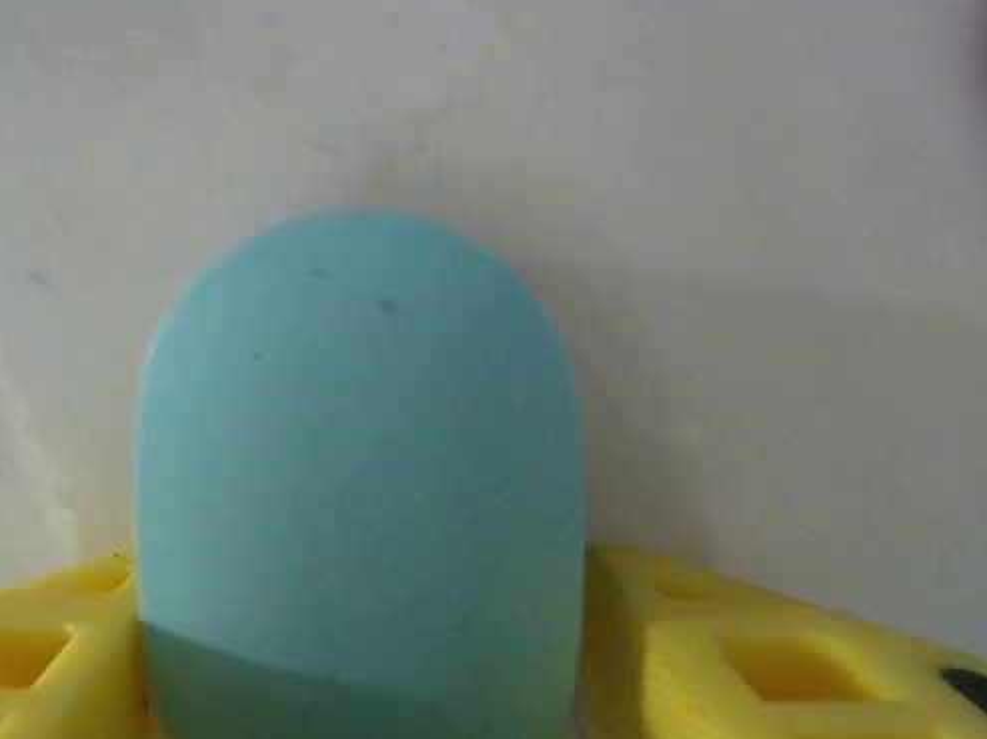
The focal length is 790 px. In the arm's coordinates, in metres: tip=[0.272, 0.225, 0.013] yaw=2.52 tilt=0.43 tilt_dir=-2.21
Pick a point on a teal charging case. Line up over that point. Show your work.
Teal charging case: pixel (359, 501)
Spot straight below the gripper: (389, 581)
Offset right in the image ≈ -0.003 m
Offset up in the image ≈ 0.016 m
Image right, in the arm's axes = (cos(yaw), sin(yaw)) = (cos(2.52), sin(2.52)) = (-0.813, 0.582)
Image up, in the arm's axes = (-sin(yaw), cos(yaw)) = (-0.582, -0.813)
Move = offset right * image right + offset up * image up = -0.003 * (-0.813, 0.582) + 0.016 * (-0.582, -0.813) = (-0.007, -0.015) m
Goal = tip + move = (0.272, 0.225) + (-0.007, -0.015) = (0.265, 0.210) m
Length of the move = sqrt((-0.007)^2 + (-0.015)^2) = 0.017 m
Lined up before moving (within 0.02 m)? 0.017 < 0.02, so yes
